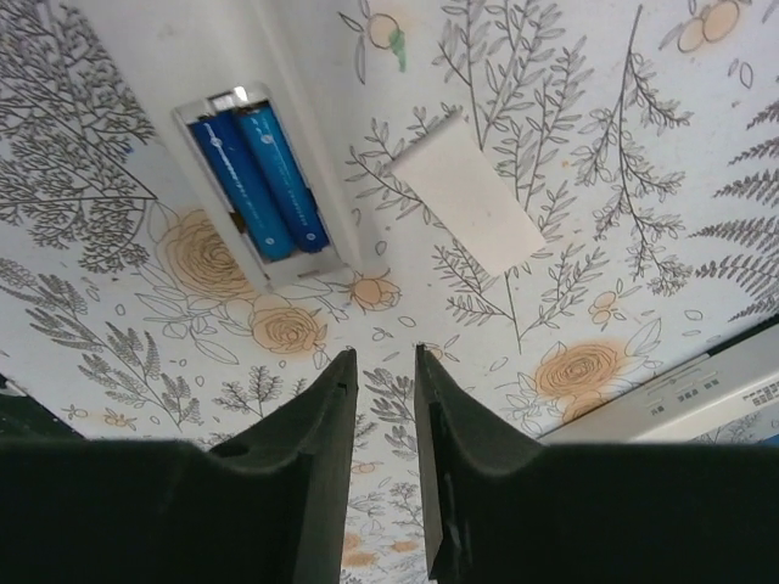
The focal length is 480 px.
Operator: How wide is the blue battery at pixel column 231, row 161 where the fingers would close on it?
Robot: Probably around 11 mm.
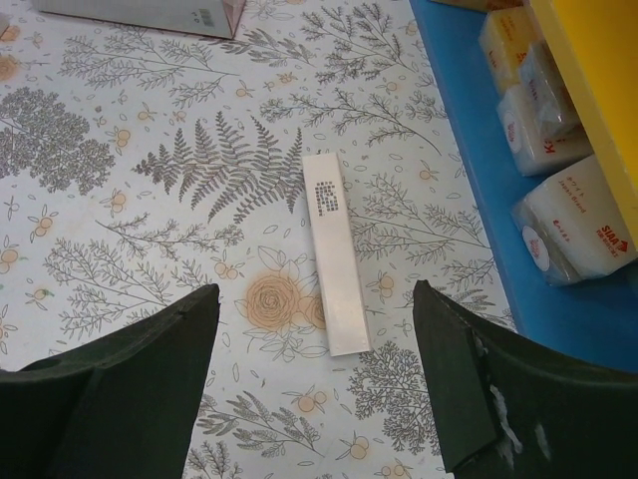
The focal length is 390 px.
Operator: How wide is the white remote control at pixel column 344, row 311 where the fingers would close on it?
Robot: Probably around 27 mm.
